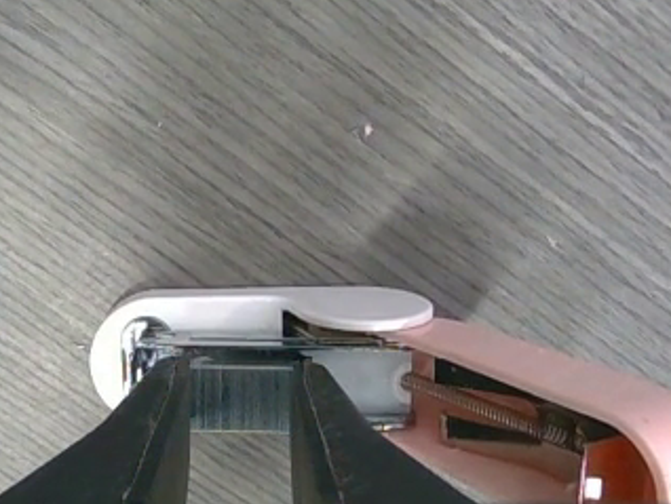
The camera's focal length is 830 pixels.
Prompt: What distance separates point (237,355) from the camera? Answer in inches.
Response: approximately 6.2 inches

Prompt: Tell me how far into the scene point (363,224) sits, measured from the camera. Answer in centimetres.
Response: approximately 16.9 centimetres

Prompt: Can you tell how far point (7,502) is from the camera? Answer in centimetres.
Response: approximately 8.0 centimetres

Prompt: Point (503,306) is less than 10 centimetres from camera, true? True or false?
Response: false

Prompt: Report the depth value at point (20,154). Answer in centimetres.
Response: approximately 15.9 centimetres

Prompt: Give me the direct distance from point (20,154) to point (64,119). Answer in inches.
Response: approximately 0.4 inches

